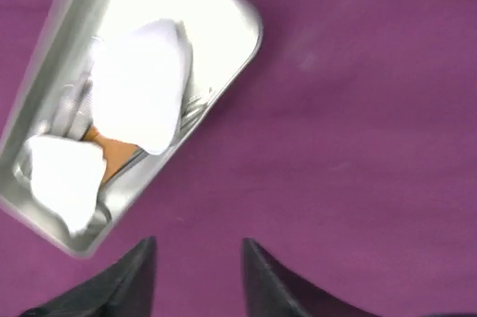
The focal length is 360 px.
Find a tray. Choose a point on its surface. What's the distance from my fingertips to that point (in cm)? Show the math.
Where the fingertips would meet: at (198, 246), depth: about 14.9 cm
Tray: at (176, 5), depth: about 17.8 cm
Ahead = object depth - fingertip depth = 17.8 - 14.9 = 2.9 cm
Right of the fingertips: about -1.1 cm
Down from the fingertips: about -11.7 cm
Straight-line distance = sqrt(ahead^2 + right^2 + down^2) = sqrt(2.9^2 + (-1.1)^2 + (-11.7)^2) = 12.1 cm
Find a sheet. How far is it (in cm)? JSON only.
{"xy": [361, 115], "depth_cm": 19.1}
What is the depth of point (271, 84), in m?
0.193
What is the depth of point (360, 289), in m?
0.253
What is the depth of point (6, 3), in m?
0.202
